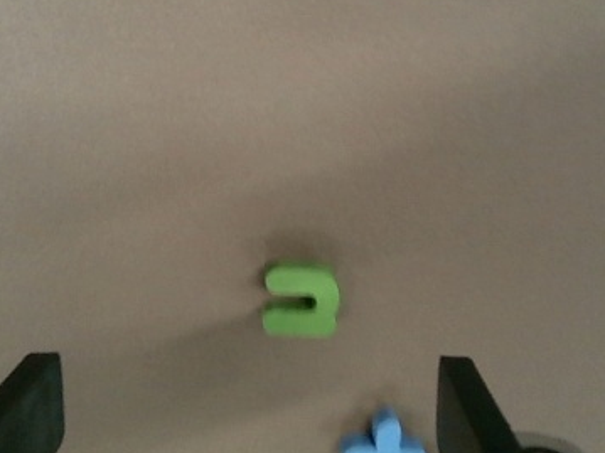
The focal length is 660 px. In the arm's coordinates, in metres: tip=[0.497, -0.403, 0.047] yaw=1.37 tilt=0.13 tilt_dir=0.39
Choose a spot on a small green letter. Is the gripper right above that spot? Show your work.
Small green letter: at (304, 303)
Where the gripper would land: (247, 301)
Offset right in the image ~ 0.019 m
Offset up in the image ~ -0.001 m
Image right, in the arm's axes = (cos(yaw), sin(yaw)) = (cos(1.37), sin(1.37)) = (0.199, 0.980)
Image up, in the arm's axes = (-sin(yaw), cos(yaw)) = (-0.980, 0.199)
Move = offset right * image right + offset up * image up = 0.019 * (0.199, 0.980) + (-0.001) * (-0.980, 0.199) = (0.005, 0.018) m
Target = tip + move = (0.497, -0.403) + (0.005, 0.018) = (0.502, -0.385) m
Distance to move = sqrt(0.005**2 + 0.018**2) = 0.019 m
Lined up (within 0.02 m)? 0.019 < 0.02, so yes
